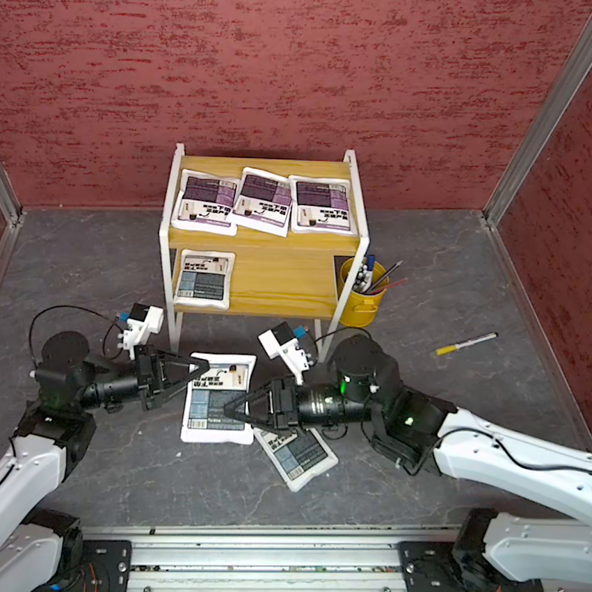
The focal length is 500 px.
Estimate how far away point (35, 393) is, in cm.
93.8
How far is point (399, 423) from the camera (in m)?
0.597
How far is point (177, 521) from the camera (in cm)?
79.9
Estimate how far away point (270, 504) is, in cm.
81.7
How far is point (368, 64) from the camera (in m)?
0.973
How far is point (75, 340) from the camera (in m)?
0.637
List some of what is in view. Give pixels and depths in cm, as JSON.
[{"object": "yellow pen cup", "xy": [369, 279], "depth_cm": 98.7}]
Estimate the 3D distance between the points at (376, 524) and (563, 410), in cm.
43.7
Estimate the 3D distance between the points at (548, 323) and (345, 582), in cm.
68.9
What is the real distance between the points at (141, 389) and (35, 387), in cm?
38.8
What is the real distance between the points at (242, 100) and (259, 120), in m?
0.062
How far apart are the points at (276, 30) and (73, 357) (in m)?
0.672
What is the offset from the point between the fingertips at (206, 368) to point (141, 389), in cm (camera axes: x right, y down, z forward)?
-8.0, 1.2, -7.3
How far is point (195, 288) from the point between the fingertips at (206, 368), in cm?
18.5
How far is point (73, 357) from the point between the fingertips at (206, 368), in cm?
19.5
